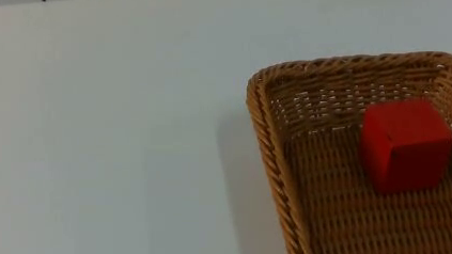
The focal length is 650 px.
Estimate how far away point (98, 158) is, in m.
0.566
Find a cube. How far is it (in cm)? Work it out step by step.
Pixel: (404, 144)
Opposite edges: (402, 100), (413, 190)
Size in the image = sqrt((413 - 402)**2 + (190 - 100)**2) = 91 px
Actual size ~ 7.0 cm
Depth = focal length * actual size / size in the image = 650 * 7.0 / 91 = 50.0 cm
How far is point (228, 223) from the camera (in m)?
0.516
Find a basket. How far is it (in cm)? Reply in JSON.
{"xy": [284, 202], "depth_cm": 44.6}
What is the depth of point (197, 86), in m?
0.628
